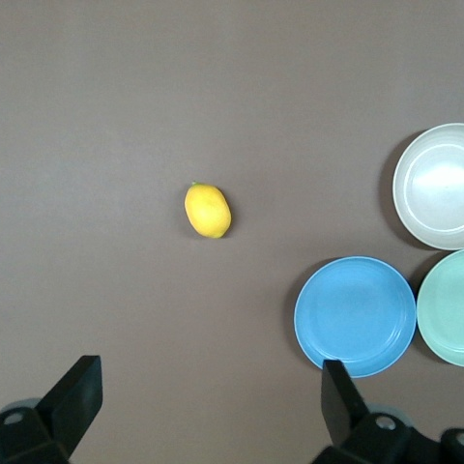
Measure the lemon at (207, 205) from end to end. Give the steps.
Real size ≈ 7.8 cm
Opposite edges: (207, 185), (207, 237)
Size in pixels = 237 - 185 = 52 px
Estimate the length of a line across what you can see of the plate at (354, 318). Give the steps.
Real size ≈ 19.6 cm
Opposite edges: (298, 297), (412, 332)
Size in pixels = √((412 - 298)² + (332 - 297)²) = 119 px
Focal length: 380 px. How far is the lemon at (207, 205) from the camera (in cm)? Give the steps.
Depth = focal length · real size / size in pixels = 380 · 7.8 / 52 = 57.0 cm
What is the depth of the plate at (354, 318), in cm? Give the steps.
Depth = focal length · real size / size in pixels = 380 · 19.6 / 119 = 62.6 cm
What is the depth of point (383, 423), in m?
0.105
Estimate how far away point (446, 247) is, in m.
0.594
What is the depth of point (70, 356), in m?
0.615
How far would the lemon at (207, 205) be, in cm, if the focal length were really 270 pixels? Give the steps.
Depth = focal length · real size / size in pixels = 270 · 7.8 / 52 = 40.5 cm
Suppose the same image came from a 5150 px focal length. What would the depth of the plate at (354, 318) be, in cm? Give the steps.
Depth = focal length · real size / size in pixels = 5150 · 19.6 / 119 = 848.2 cm
